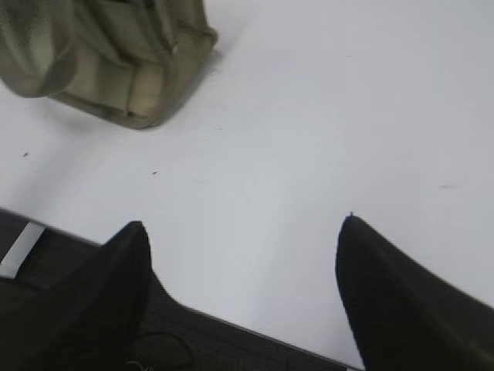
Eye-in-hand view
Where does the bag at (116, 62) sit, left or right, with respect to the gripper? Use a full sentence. For alignment with the bag at (116, 62), the direction of travel is left.
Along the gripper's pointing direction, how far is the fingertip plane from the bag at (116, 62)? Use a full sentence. In the pointing direction, the distance still to close between the jaws and the bag at (116, 62) is 12.1 in.
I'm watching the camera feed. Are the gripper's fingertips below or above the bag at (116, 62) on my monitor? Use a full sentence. The gripper's fingertips appear below the bag at (116, 62) in the picture.
